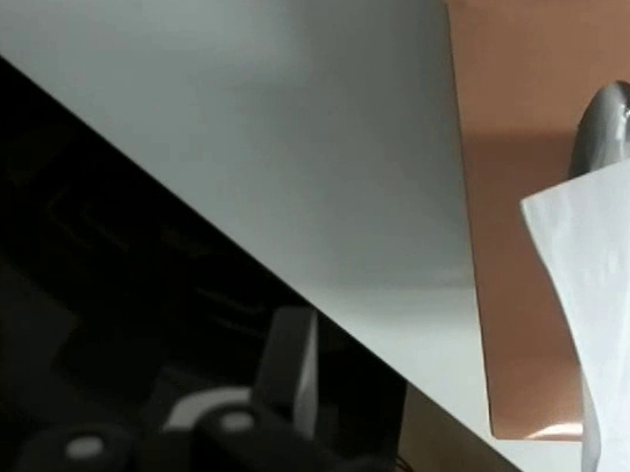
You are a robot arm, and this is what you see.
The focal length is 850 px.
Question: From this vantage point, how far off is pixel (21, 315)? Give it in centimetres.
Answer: 64.5 cm

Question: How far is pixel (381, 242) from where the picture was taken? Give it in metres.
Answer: 0.517 m

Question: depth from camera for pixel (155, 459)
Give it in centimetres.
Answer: 11.6 cm

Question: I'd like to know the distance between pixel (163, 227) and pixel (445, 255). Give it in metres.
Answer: 0.295 m

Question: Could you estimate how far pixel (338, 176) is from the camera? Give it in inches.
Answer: 19.5 in

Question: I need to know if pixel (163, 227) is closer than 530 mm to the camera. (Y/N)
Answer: N

